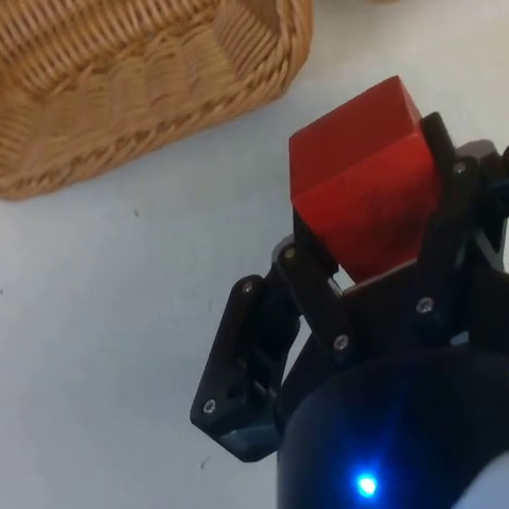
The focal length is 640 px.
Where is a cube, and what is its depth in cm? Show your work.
Location: (361, 186)
Endpoints: (305, 222), (431, 152)
Size in pixels = √((431 - 305)² + (222 - 152)²) = 144 px
Physical size ≈ 4.2 cm
Distance = focal length · physical size / size in pixels = 640 · 4.2 / 144 = 18.7 cm
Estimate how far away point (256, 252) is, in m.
0.425
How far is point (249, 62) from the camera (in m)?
0.300
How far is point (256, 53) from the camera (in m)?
0.298
